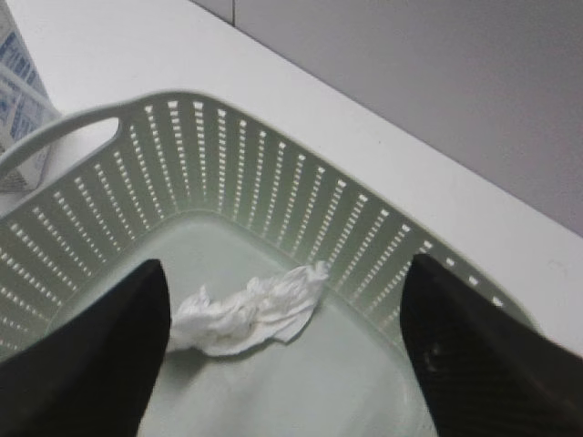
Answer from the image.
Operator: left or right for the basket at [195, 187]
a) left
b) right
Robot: a) left
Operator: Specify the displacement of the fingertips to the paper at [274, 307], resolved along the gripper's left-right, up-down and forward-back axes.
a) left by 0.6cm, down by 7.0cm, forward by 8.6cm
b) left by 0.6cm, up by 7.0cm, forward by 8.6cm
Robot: a) left by 0.6cm, down by 7.0cm, forward by 8.6cm
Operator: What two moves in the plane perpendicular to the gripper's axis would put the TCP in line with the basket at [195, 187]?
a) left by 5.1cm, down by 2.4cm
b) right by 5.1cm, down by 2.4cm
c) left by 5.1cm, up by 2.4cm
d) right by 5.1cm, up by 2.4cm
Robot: a) left by 5.1cm, down by 2.4cm
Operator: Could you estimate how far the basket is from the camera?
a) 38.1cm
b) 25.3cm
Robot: b) 25.3cm
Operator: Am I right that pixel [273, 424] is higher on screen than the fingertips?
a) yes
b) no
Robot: b) no
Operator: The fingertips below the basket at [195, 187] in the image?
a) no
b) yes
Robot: b) yes
